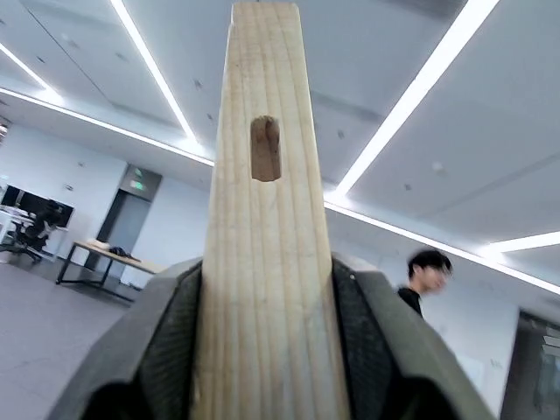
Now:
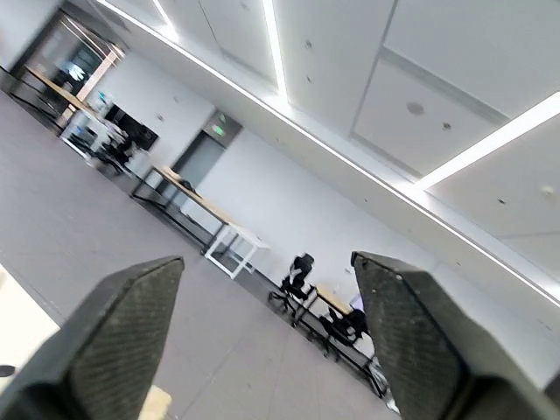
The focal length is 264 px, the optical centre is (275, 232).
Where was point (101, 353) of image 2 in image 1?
on the gripper
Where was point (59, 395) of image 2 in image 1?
on the gripper
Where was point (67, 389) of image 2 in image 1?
on the gripper
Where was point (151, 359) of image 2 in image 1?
on the gripper
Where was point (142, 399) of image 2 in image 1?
on the gripper
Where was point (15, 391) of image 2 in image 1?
on the gripper
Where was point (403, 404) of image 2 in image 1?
on the gripper
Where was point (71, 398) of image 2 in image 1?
on the gripper
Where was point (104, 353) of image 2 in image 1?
on the gripper
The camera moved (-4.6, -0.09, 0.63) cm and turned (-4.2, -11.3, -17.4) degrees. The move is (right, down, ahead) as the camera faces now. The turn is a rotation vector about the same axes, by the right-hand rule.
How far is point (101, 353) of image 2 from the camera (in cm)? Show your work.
In image 1: it moves with the camera, so can't triangulate
Estimated depth ≈ 5.8 cm
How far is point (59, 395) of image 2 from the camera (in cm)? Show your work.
In image 1: it moves with the camera, so can't triangulate
Estimated depth ≈ 4.8 cm
